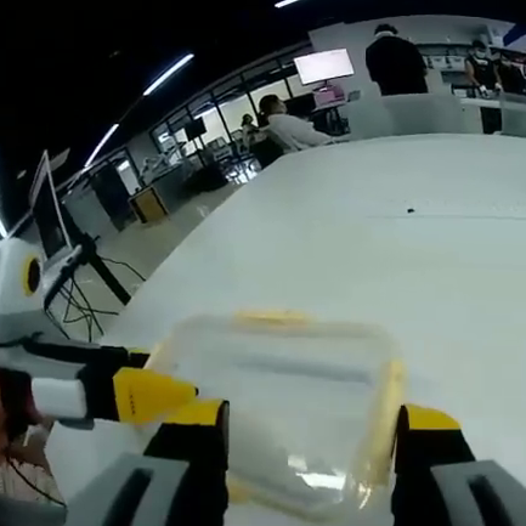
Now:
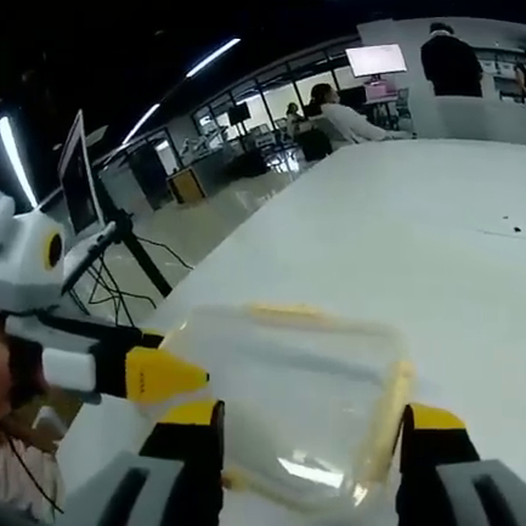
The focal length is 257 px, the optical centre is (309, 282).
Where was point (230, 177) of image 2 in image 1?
[190, 193]
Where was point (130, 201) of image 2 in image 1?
[95, 224]
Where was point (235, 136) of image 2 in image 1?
[193, 151]
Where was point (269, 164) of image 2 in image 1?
[227, 177]
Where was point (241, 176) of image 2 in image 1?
[201, 191]
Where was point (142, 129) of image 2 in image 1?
[103, 150]
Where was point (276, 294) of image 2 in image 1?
[203, 290]
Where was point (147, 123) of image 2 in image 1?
[108, 143]
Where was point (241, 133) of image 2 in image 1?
[198, 147]
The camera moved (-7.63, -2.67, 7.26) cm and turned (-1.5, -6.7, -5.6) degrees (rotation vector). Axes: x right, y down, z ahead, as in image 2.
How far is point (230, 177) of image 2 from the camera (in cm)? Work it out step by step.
Same point in image 1: (190, 193)
Lens distortion: too large to triangulate
Depth ≈ 439.2 cm
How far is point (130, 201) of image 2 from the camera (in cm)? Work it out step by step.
Same point in image 1: (95, 224)
Lens distortion: too large to triangulate
Depth ≈ 432.5 cm
